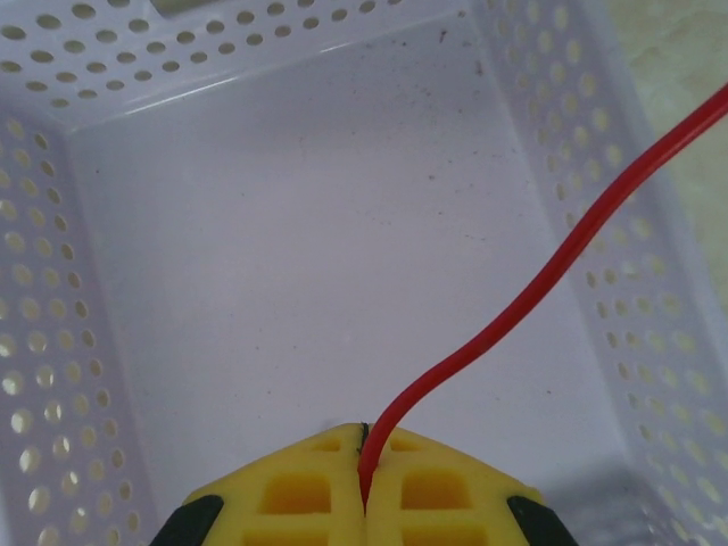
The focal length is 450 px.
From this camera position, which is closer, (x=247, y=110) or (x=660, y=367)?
(x=660, y=367)

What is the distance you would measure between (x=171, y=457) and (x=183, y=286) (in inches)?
3.42

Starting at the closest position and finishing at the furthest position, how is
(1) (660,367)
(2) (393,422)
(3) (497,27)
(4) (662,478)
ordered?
(2) (393,422) < (1) (660,367) < (4) (662,478) < (3) (497,27)

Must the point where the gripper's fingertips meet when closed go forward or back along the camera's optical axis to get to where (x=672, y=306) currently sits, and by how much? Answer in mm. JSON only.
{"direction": "forward", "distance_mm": 67}

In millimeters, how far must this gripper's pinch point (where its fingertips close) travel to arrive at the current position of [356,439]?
13

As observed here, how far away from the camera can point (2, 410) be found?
16.0 centimetres

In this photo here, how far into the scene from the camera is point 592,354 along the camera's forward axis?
224 mm

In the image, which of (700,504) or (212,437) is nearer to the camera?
(700,504)

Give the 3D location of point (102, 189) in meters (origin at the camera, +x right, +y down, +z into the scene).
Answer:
(-0.140, -0.047, 0.237)

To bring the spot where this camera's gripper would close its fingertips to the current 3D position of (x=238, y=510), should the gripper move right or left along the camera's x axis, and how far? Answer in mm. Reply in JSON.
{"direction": "left", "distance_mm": 18}

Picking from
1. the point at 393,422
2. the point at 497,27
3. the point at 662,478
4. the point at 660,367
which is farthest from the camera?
the point at 497,27

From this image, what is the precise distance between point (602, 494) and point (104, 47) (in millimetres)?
314

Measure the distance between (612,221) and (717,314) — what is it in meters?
0.051

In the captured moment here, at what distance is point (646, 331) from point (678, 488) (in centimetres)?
7.2

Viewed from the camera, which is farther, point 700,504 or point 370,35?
point 370,35

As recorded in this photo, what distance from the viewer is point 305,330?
22.9 centimetres

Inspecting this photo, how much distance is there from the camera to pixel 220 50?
0.220 meters

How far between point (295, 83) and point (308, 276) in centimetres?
10.5

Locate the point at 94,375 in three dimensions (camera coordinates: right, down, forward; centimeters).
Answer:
(-12.7, 4.6, 20.8)

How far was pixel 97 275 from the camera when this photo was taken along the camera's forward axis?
0.231 m

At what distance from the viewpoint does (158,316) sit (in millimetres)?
231

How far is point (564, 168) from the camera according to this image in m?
0.202

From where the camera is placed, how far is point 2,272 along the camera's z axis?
17.8 cm

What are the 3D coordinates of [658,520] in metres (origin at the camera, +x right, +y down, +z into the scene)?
(0.140, 0.116, 0.211)

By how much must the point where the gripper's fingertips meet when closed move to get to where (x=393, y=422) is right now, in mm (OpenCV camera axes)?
(4, -12, -20)

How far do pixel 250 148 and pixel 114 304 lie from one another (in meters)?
0.108

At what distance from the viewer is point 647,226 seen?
0.161m
